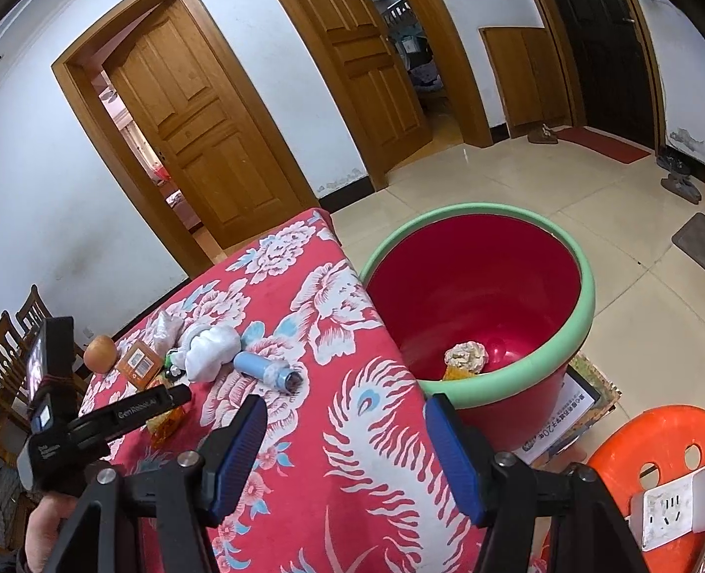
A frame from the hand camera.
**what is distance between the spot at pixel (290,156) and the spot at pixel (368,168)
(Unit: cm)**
The distance is about 49.4 centimetres.

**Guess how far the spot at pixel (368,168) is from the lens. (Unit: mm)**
That's 1829 millimetres.

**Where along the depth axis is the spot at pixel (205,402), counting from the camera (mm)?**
I'd estimate 242 millimetres.

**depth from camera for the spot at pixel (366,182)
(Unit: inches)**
About 73.4 inches from the camera.

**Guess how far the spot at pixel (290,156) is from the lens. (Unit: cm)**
I'd say 166.4 centimetres.

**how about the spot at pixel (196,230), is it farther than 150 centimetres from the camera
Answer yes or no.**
yes

